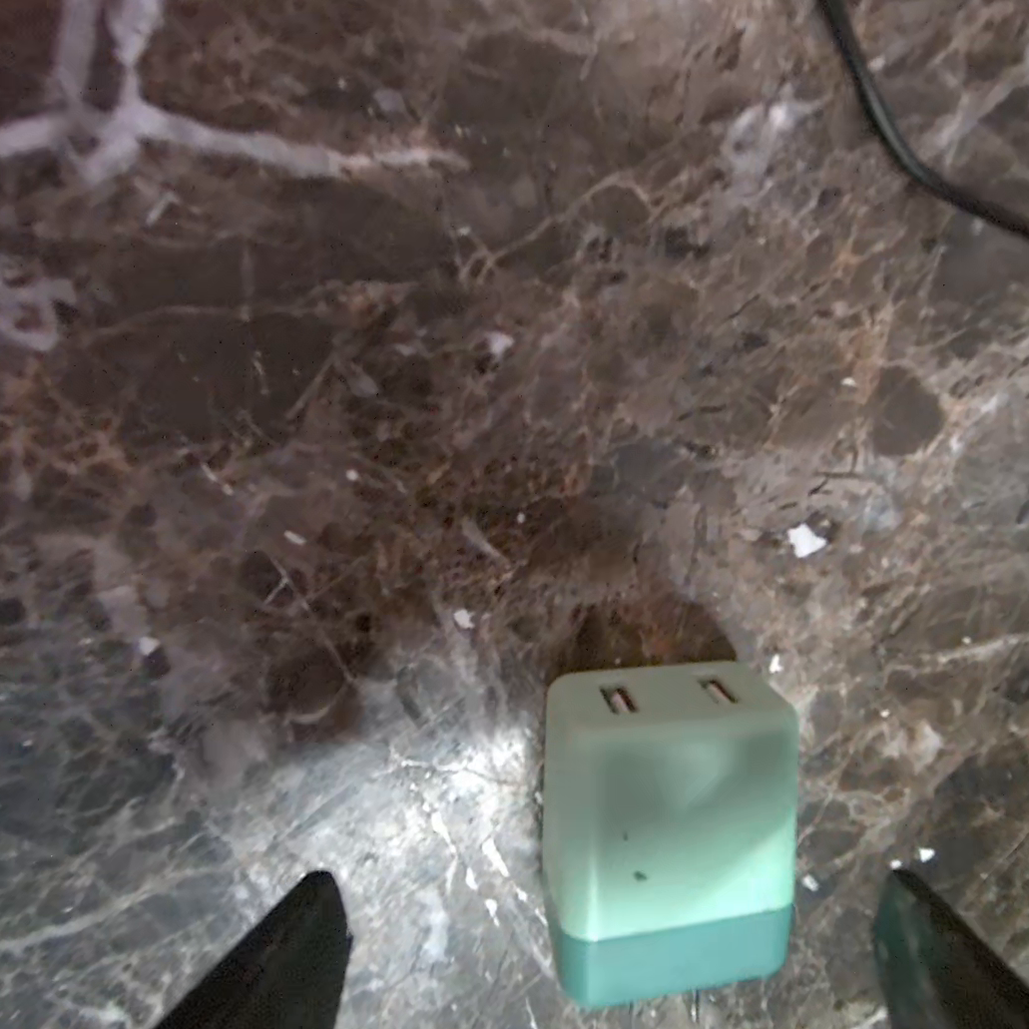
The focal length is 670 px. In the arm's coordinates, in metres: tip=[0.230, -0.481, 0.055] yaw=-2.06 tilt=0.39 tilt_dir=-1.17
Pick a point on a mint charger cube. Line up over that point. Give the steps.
Mint charger cube: at (670, 814)
Spot straight below the gripper: (588, 856)
Gap right in the image ~ 0.013 m
Gap up in the image ~ 0.005 m
Image right, in the arm's axes = (cos(yaw), sin(yaw)) = (cos(-2.06), sin(-2.06)) = (-0.470, -0.883)
Image up, in the arm's axes = (-sin(yaw), cos(yaw)) = (0.883, -0.470)
Move = gap right * image right + gap up * image up = 0.013 * (-0.470, -0.883) + 0.005 * (0.883, -0.470) = (-0.002, -0.014) m
New position = tip + move = (0.230, -0.481) + (-0.002, -0.014) = (0.228, -0.495) m
Distance to move = sqrt((-0.002)**2 + (-0.014)**2) = 0.014 m
Already lined up (within 0.02 m)? 0.014 < 0.02, so yes
